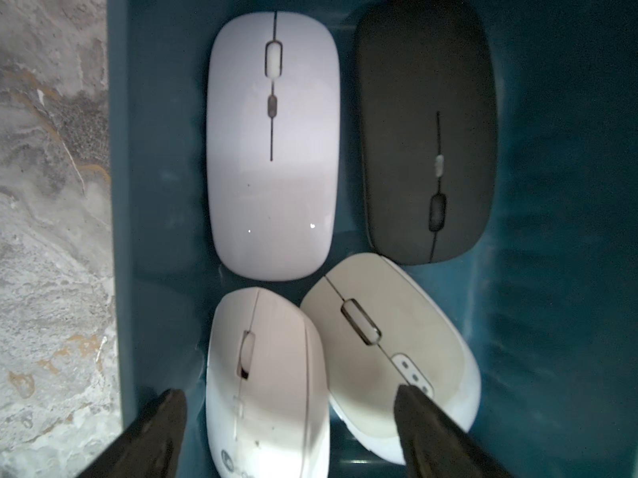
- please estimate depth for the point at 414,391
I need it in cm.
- 8.6 cm
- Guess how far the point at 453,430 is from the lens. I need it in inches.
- 2.8 in
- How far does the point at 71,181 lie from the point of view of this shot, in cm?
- 12.2 cm
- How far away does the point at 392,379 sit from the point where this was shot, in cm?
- 10.8 cm
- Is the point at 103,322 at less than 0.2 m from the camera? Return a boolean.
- true
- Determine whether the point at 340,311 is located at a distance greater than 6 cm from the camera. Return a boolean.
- true
